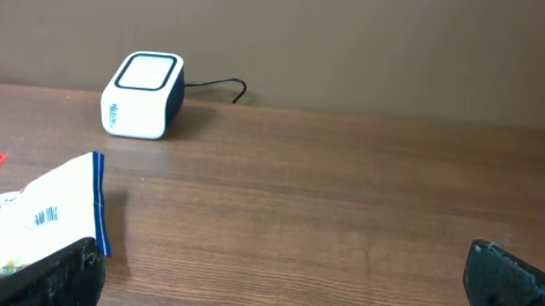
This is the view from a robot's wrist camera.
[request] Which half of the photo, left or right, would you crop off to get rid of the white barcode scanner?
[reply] left
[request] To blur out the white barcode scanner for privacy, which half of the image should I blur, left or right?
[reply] left
